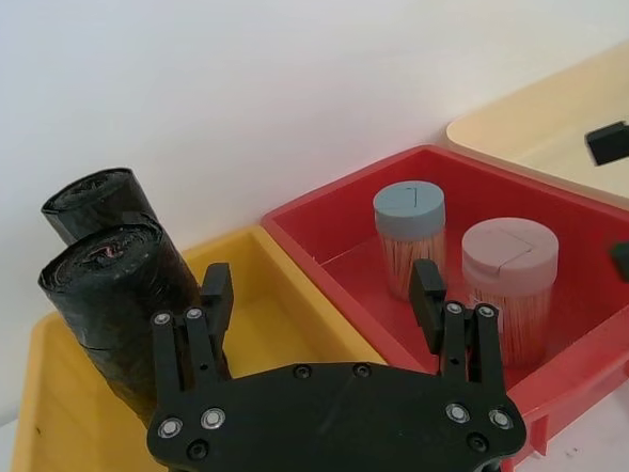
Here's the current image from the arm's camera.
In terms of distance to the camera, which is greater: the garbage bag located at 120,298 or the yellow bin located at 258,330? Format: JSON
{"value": "yellow bin"}
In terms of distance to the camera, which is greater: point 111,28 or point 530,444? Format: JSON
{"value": "point 111,28"}
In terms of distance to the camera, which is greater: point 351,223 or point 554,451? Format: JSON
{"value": "point 351,223"}
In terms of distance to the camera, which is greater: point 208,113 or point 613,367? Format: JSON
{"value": "point 208,113"}
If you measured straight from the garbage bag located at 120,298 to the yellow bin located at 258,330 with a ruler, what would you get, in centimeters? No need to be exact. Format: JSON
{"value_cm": 21}
